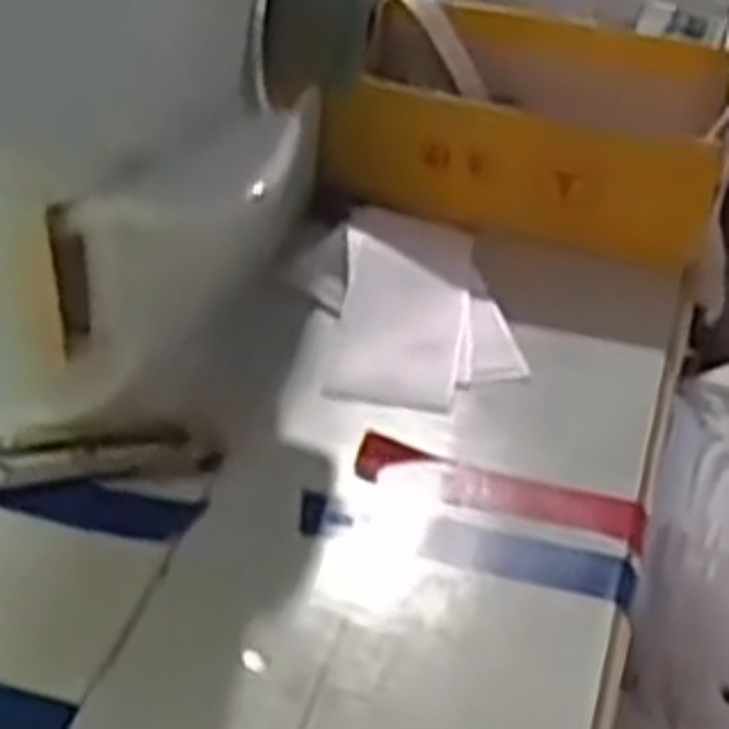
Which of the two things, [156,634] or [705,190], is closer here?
[156,634]

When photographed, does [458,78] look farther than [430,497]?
Yes

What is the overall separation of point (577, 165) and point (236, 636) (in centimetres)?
21.9

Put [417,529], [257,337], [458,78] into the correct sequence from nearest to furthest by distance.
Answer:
[417,529] < [257,337] < [458,78]

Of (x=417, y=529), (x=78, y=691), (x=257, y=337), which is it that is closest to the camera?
(x=78, y=691)

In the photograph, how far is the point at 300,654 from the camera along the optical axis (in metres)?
0.34

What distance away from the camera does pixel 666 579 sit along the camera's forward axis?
659 millimetres

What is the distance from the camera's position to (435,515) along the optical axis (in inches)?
15.06

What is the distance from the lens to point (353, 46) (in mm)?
411

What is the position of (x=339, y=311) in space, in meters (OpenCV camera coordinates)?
(-0.008, -0.018, 0.463)

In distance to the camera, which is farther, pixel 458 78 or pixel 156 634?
pixel 458 78

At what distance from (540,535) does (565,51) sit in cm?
23.4

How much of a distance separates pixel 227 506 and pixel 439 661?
0.255 feet

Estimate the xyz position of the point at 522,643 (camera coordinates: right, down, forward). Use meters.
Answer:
(0.041, 0.072, 0.354)

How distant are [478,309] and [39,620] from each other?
0.607 ft

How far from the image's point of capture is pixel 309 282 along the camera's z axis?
48.3 cm

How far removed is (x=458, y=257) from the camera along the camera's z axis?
1.592 ft

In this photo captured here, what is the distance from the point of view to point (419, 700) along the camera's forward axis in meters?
0.34

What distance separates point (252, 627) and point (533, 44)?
0.28 meters

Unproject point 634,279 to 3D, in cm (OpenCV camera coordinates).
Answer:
(9.7, -3.0, 49.0)

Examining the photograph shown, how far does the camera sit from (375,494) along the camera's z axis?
0.39 meters

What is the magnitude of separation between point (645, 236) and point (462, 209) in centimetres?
6.7

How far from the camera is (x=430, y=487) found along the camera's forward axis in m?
0.39
